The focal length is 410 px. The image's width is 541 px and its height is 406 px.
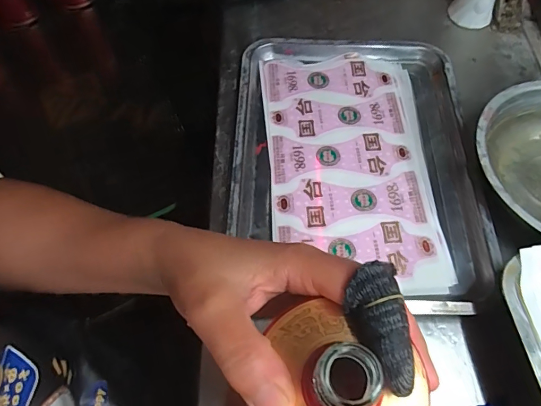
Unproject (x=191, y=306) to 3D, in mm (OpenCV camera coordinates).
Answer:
(-36, 47, 191)

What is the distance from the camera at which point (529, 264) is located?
32.1 cm

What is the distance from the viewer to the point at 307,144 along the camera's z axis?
45.9 centimetres

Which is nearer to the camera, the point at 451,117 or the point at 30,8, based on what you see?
the point at 451,117

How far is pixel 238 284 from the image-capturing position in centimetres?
20.2

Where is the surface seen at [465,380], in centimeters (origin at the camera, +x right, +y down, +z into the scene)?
(16.6, 15.1, 34.1)

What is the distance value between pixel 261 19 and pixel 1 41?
576 millimetres

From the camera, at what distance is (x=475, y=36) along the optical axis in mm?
550

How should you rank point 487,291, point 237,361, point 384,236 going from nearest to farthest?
point 237,361 → point 487,291 → point 384,236

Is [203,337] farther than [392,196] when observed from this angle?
No

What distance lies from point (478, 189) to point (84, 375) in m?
0.388

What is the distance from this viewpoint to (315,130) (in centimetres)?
46.7

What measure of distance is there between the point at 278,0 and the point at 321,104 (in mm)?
206

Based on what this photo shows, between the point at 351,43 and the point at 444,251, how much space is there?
0.288 meters

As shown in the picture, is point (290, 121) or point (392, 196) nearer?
point (392, 196)

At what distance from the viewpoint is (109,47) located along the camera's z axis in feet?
2.776

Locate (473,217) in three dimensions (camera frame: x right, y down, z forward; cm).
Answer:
(20.2, 1.4, 39.6)

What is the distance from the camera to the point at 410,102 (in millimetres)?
484

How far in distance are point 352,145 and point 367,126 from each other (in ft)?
0.113

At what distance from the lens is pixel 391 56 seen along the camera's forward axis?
0.514 m

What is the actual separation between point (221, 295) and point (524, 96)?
420 mm

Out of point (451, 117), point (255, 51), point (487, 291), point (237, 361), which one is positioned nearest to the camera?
point (237, 361)

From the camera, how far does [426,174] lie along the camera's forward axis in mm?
434
